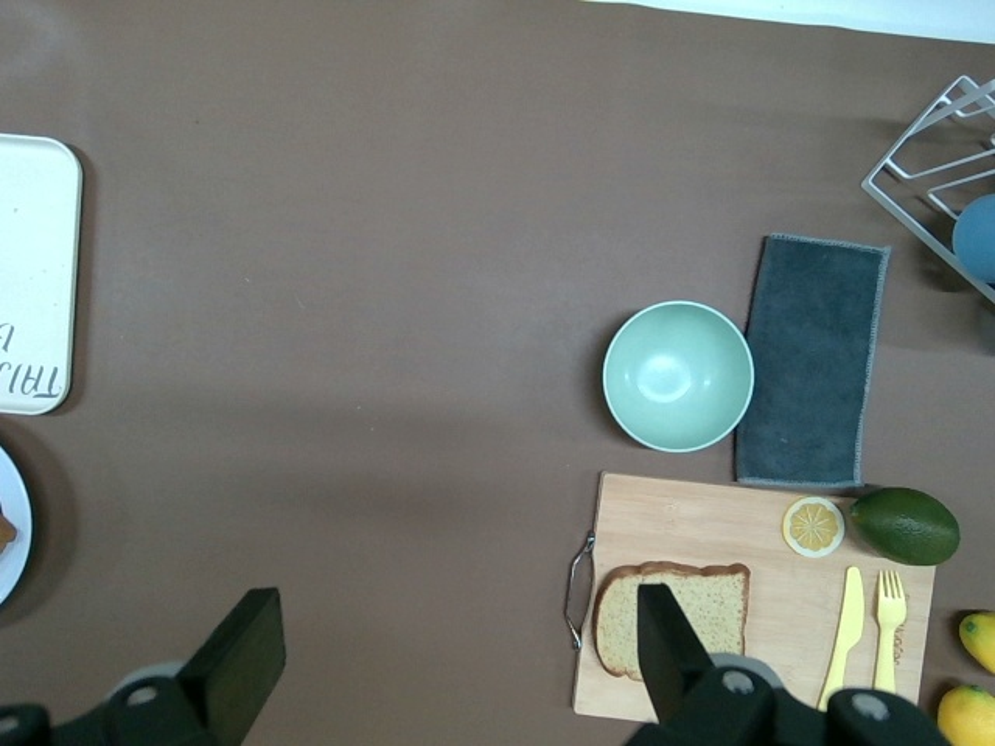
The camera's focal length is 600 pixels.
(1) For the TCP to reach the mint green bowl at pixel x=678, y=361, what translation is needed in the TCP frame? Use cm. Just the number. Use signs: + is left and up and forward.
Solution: [-18.2, 2.6, 40.8]
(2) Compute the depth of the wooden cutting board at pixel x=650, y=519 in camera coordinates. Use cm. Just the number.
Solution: 57.3
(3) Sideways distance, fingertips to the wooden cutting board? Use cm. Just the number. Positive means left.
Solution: -15.7
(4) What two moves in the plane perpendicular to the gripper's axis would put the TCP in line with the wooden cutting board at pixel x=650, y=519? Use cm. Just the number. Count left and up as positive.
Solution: [-15.7, -12.5]
